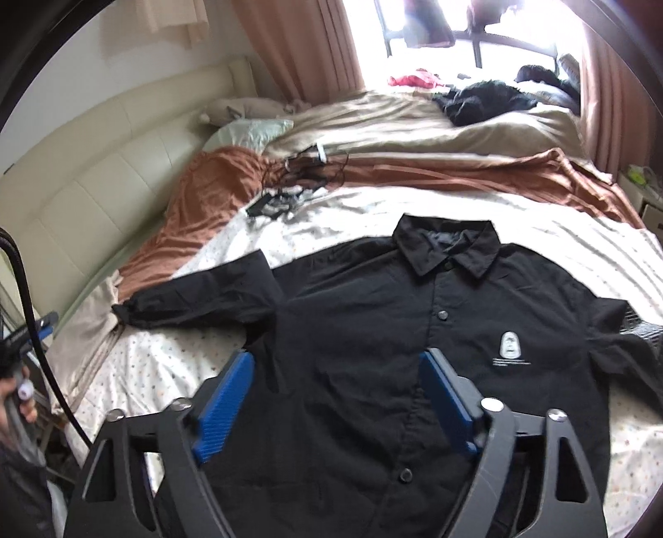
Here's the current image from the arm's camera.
**Question:** How far away does pixel (224, 91) sit from the point where this was shot?
**Answer:** 105.0 centimetres

**Question:** Need depth of pixel (373, 68) from the camera.
**Answer:** 105.8 centimetres

**Question:** how much behind pixel (487, 260) is pixel (148, 165)
**Answer:** 41.8 centimetres

**Question:** Would pixel (154, 163) be farther from the viewpoint than pixel (194, 128)?
**Answer:** No

**Question:** Find the distance between pixel (224, 91) and pixel (373, 68).
**Answer:** 86.6 centimetres

**Question:** I want to know how far pixel (384, 301) is from the camera.
**Answer:** 33.1 centimetres

**Question:** Tell me how far it is between pixel (487, 260) and pixel (154, 163).
**Answer:** 118.1 centimetres

